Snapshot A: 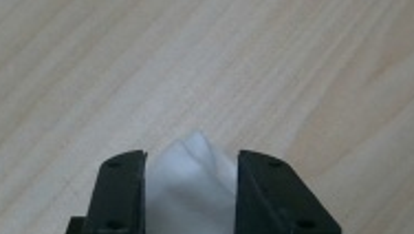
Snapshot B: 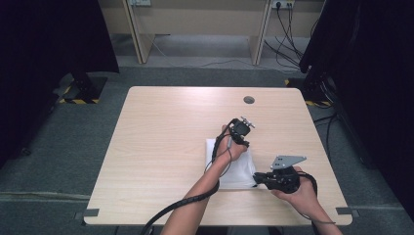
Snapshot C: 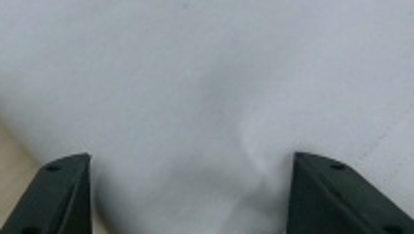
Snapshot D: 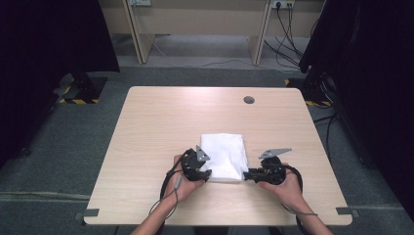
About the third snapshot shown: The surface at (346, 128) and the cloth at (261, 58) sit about 3 cm from each other.
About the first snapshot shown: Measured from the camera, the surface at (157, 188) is 13 cm away.
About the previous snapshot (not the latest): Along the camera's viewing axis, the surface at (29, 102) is 12 cm out.
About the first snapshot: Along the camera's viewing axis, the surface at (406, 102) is 16 cm out.
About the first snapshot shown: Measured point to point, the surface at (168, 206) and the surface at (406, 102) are 9 cm apart.
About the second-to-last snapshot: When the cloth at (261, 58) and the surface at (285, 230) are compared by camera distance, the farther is the cloth at (261, 58).
